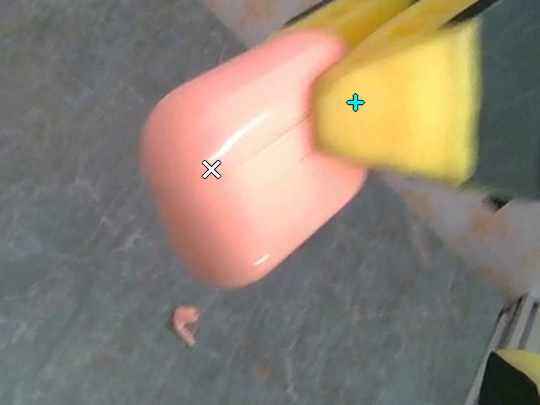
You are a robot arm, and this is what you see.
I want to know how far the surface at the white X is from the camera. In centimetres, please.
10.9

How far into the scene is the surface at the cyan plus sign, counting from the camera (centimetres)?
12.4

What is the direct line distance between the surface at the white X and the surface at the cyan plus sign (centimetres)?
3.5

